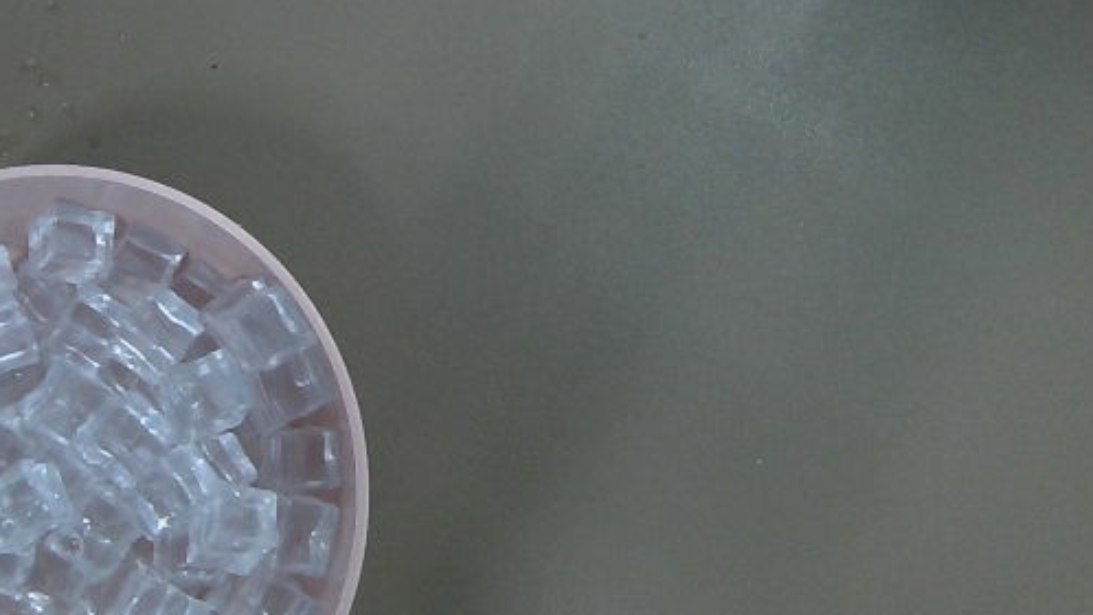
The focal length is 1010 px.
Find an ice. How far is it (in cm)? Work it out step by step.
Location: (297, 457)
Edges: (300, 429), (300, 490)
Apparent size = 490 − 429 = 61 px
Real size ≈ 2.1 cm
Distance from the camera = focal length × real size ÷ apparent size = 1010 × 2.1 ÷ 61 = 34.8 cm
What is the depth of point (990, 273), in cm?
38.5
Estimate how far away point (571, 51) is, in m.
0.407
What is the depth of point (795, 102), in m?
0.399
